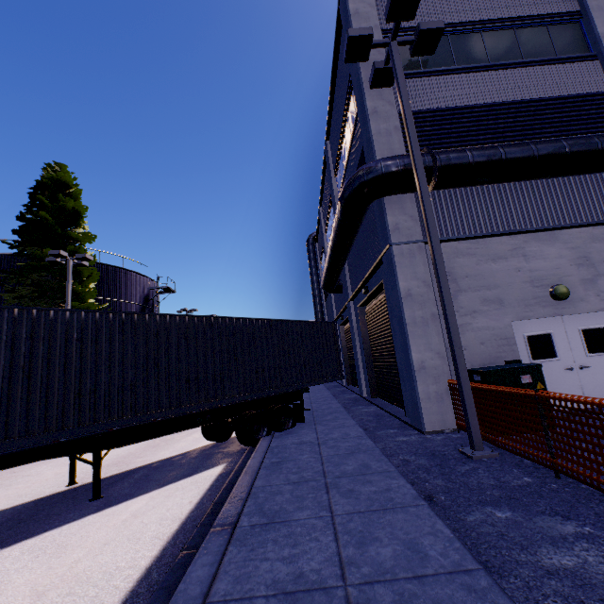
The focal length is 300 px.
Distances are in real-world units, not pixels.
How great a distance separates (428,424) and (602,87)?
1220 centimetres

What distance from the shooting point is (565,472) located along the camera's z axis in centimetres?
432

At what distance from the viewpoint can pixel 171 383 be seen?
7.15 m

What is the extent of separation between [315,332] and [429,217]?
630 centimetres

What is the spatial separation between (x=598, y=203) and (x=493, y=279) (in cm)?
416

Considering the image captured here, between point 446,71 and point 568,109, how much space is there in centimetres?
403

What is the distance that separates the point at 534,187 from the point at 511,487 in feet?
28.6

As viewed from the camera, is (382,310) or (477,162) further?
(382,310)

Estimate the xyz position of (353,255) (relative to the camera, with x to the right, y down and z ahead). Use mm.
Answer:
(2540, -2307, 14914)

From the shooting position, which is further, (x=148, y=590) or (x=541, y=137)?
(x=541, y=137)

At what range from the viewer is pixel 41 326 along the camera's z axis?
558 cm

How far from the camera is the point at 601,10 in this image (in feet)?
33.3

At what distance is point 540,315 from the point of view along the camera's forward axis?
27.4 feet

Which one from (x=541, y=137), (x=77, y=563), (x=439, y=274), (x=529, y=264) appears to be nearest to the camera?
(x=77, y=563)

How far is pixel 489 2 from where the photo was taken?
10.5 metres

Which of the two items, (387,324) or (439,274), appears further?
(387,324)

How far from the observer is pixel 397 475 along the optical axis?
4941 mm

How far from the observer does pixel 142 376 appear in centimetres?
669

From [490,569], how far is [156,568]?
3.70 metres

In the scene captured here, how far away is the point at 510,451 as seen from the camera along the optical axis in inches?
217

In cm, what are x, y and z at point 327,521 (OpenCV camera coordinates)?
(31, 274, 377)

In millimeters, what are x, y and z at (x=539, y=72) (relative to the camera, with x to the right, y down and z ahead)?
(7804, -7556, 9930)

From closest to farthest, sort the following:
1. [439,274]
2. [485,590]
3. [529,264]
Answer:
1. [485,590]
2. [439,274]
3. [529,264]
